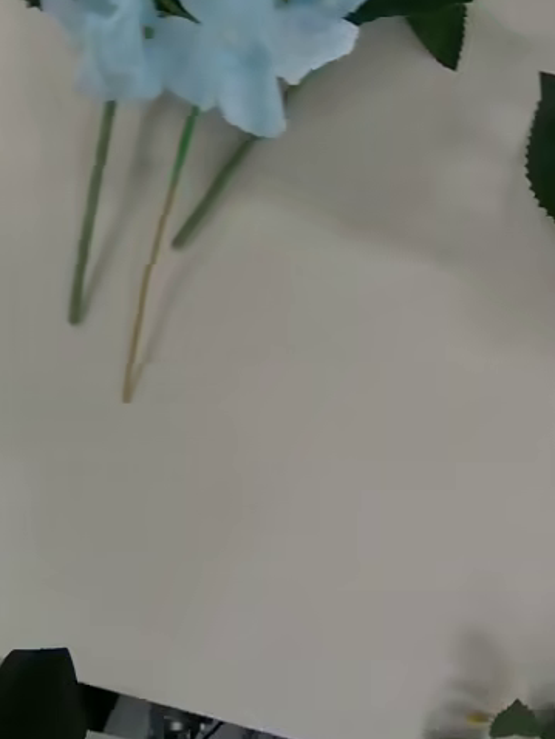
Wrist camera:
Prompt: Please report the distance between the lens and pixel (x=333, y=463). Use cm. Digits only.
Response: 34.6

Prompt: does pixel (x=156, y=480) exceed 64 cm in distance from the camera
Response: No

Prompt: Roughly how far is pixel (x=156, y=480) from pixel (x=470, y=623) in the actual scene in cm? Digits only.
Response: 20.5

Prompt: what depth is pixel (x=455, y=218) at
Use cm. Digits only.
Response: 29.9

Prompt: From the camera, how far is pixel (x=421, y=710) in cm? Digits only.
Response: 37.0

